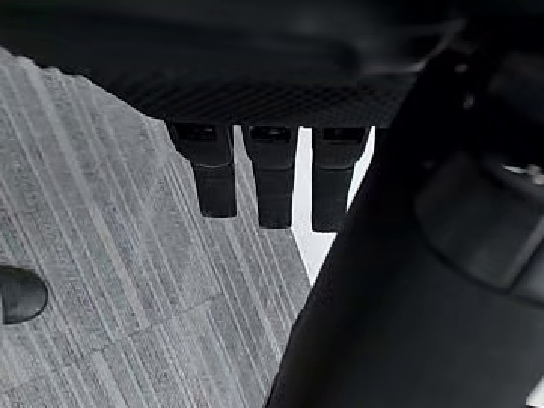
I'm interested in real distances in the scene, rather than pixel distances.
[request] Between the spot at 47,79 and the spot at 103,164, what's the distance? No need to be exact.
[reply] Approximately 5 in
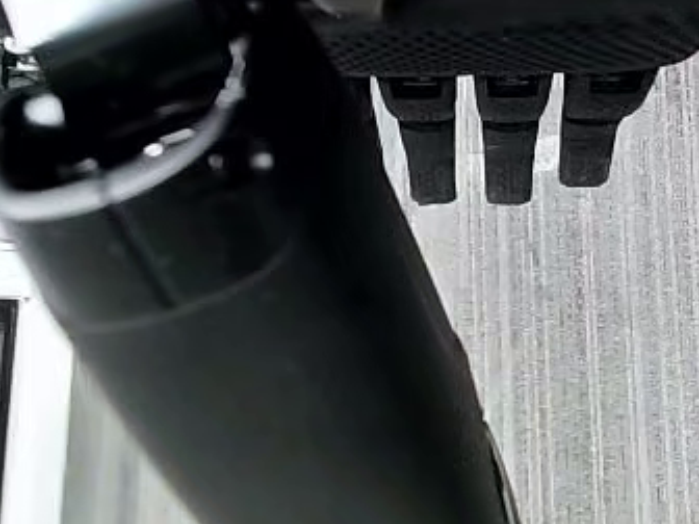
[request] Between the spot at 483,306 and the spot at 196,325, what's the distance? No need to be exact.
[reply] Approximately 29 in
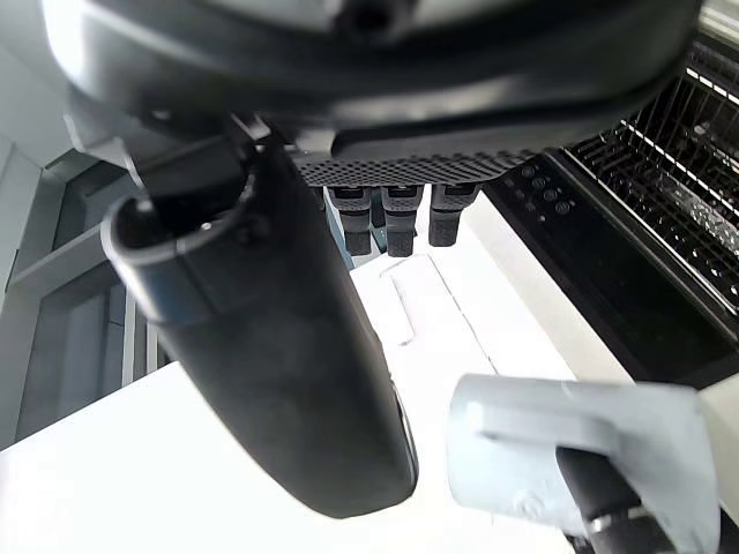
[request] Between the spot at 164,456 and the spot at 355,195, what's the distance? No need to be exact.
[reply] Approximately 29 in
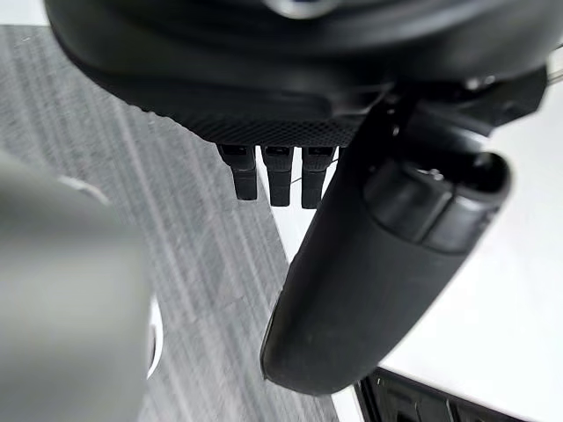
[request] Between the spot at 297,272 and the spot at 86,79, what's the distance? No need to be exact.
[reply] Approximately 27 in
